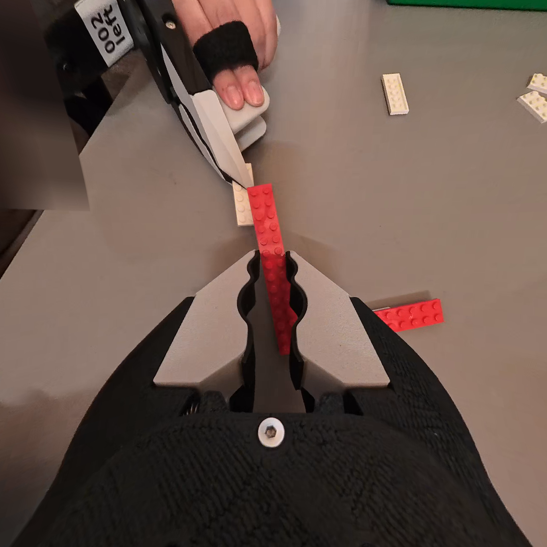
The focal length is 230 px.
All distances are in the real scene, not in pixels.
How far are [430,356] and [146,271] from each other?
215mm

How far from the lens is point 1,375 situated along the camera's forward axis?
0.535 feet

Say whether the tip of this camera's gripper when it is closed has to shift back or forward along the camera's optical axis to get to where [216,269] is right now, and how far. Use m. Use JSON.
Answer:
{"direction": "forward", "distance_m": 0.026}

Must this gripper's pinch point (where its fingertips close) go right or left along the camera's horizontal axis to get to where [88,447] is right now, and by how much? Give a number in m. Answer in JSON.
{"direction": "left", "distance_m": 0.041}

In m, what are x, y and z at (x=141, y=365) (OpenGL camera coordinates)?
(-0.040, -0.028, -0.069)

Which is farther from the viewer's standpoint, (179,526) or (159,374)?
(159,374)

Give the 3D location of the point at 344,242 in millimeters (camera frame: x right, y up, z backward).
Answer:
(56, 25, -181)

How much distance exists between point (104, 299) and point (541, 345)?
12.19 inches

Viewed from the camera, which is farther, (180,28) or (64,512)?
(180,28)

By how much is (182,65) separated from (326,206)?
133mm

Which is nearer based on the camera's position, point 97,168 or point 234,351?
point 234,351

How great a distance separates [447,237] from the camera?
0.584 ft

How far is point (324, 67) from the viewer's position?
23.8cm

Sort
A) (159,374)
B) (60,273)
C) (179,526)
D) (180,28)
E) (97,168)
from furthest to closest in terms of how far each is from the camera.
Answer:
(97,168) > (60,273) > (180,28) > (159,374) > (179,526)

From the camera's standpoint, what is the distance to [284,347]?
0.152 m

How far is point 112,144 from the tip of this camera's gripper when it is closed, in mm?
202

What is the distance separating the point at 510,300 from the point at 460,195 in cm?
8.8

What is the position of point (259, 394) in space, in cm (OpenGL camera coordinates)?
(-0.9, -8.0, -15.2)

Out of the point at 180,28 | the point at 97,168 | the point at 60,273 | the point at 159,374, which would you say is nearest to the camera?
the point at 159,374

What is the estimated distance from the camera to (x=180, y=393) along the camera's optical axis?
6.2 centimetres

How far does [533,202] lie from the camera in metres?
0.183

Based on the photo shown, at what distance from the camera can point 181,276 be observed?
0.587ft

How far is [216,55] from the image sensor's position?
0.483 ft

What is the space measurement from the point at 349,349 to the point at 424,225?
157mm

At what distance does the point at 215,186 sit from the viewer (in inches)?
7.96

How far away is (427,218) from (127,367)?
0.215 m

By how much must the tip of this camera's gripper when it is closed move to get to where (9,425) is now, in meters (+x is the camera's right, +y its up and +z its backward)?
(-0.176, -0.115, 0.000)
